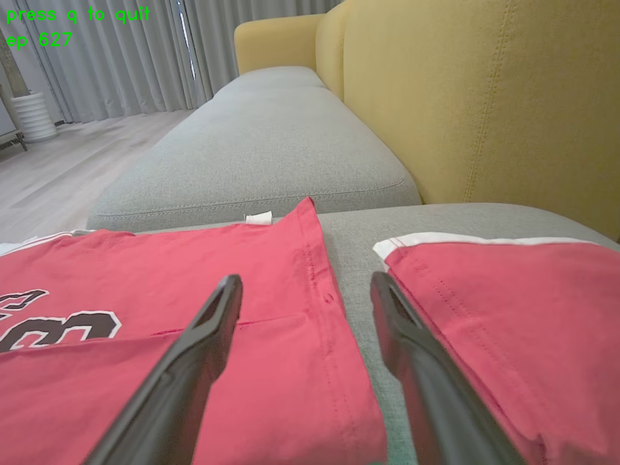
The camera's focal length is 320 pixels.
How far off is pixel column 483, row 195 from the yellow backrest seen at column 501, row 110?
About 112 millimetres
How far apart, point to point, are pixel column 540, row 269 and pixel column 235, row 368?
About 169 millimetres
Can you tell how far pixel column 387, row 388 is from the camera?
About 153 millimetres
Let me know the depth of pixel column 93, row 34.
About 3011 millimetres
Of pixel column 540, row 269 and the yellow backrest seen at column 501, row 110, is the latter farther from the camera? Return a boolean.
True
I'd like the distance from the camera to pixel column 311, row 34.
About 2317 millimetres
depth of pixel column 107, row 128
About 2838 millimetres
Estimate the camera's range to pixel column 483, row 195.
About 457 millimetres
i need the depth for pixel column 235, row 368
About 159 millimetres
